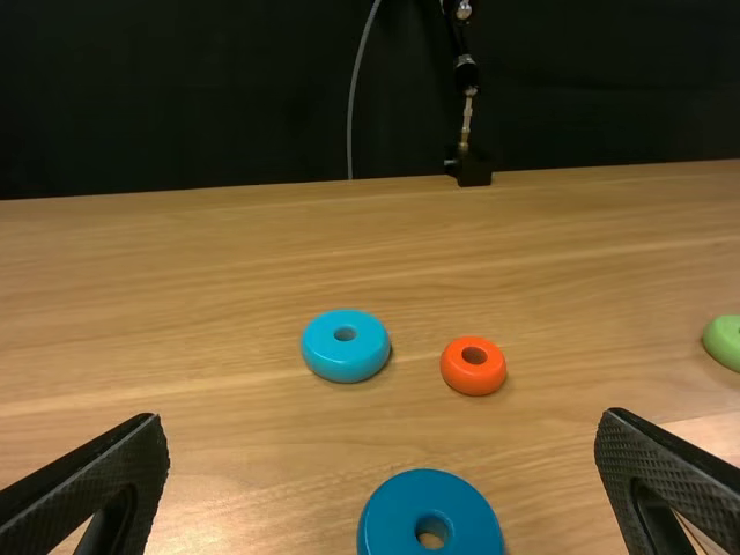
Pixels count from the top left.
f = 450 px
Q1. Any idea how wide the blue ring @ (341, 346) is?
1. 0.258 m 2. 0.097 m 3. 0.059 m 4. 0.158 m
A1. 3

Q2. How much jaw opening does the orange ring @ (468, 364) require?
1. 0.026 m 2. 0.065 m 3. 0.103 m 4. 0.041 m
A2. 4

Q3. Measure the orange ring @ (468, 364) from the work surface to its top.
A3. 0.020 m

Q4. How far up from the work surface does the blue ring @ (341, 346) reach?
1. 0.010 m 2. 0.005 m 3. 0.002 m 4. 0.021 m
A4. 4

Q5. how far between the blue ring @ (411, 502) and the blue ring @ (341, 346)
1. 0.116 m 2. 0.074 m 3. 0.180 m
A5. 1

